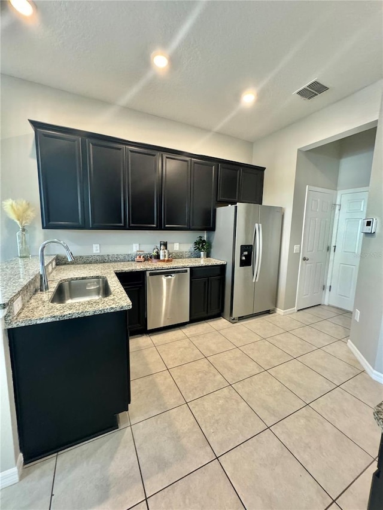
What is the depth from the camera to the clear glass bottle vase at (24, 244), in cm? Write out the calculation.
Edges: (21, 228), (24, 257)
Actual size parallel to the image plane: about 32.3 cm
Size in the image = sqrt((24 - 21)^2 + (257 - 228)^2) = 29 px
Focal length: about 200 px
Depth = focal length * actual size / size in the image = 200 * 32.3 / 29 = 222.8 cm
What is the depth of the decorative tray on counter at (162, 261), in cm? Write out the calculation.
Edges: (148, 260), (172, 260)
Actual size parallel to the image plane: about 36.2 cm
Size in the image = 172 - 148 = 24 px
Depth = focal length * actual size / size in the image = 200 * 36.2 / 24 = 301.7 cm
